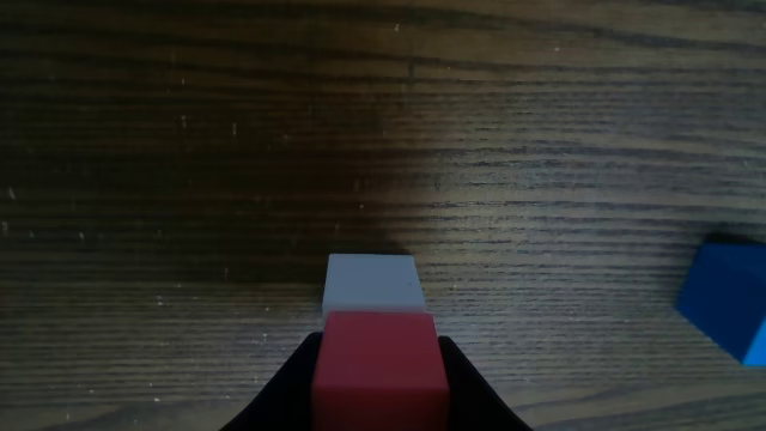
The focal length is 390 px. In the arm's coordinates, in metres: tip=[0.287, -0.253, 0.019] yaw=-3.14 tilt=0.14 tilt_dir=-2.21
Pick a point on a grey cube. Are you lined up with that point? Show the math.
Grey cube: at (372, 284)
Where the gripper would land: (371, 296)
Gap right in the image: about 0.000 m
Gap up in the image: about 0.014 m
Image right, in the arm's axes = (cos(yaw), sin(yaw)) = (cos(-3.14), sin(-3.14)) = (-1.000, -0.002)
Image up, in the arm's axes = (-sin(yaw), cos(yaw)) = (0.002, -1.000)
Move = gap right * image right + gap up * image up = 0.000 * (-1.000, -0.002) + 0.014 * (0.002, -1.000) = (0.000, -0.014) m
New position = tip + move = (0.287, -0.253) + (0.000, -0.014) = (0.287, -0.267) m
Distance to move = sqrt(0.000^2 + (-0.014)^2) = 0.014 m
Lined up (within 0.02 m)? 0.014 < 0.02, so yes
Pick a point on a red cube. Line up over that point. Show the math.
Red cube: at (381, 360)
Where the gripper would land: (371, 296)
Gap right in the image: about 0.000 m
Gap up in the image: about 0.012 m (measured in the arm's xy plane; from this camera angle, the point appears below the landing spot)
Image right, in the arm's axes = (cos(yaw), sin(yaw)) = (cos(-3.14), sin(-3.14)) = (-1.000, -0.002)
Image up, in the arm's axes = (-sin(yaw), cos(yaw)) = (0.002, -1.000)
Move = gap right * image right + gap up * image up = 0.000 * (-1.000, -0.002) + 0.012 * (0.002, -1.000) = (0.000, -0.012) m
New position = tip + move = (0.287, -0.253) + (0.000, -0.012) = (0.287, -0.265) m
Distance to move = sqrt(0.000^2 + (-0.012)^2) = 0.012 m
Lined up already (within 0.02 m)? 0.012 < 0.02, so yes
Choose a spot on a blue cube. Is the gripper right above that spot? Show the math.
Blue cube: at (727, 301)
Where the gripper would land: (371, 296)
Gap right in the image: about 0.104 m
Gap up in the image: about 0.007 m
Image right, in the arm's axes = (cos(yaw), sin(yaw)) = (cos(-3.14), sin(-3.14)) = (-1.000, -0.002)
Image up, in the arm's axes = (-sin(yaw), cos(yaw)) = (0.002, -1.000)
Move = gap right * image right + gap up * image up = 0.104 * (-1.000, -0.002) + 0.007 * (0.002, -1.000) = (-0.104, -0.007) m
New position = tip + move = (0.287, -0.253) + (-0.104, -0.007) = (0.183, -0.260) m
Distance to move = sqrt((-0.104)^2 + (-0.007)^2) = 0.104 m
Lined up (within 0.02 m)? 0.104 >= 0.02, so no
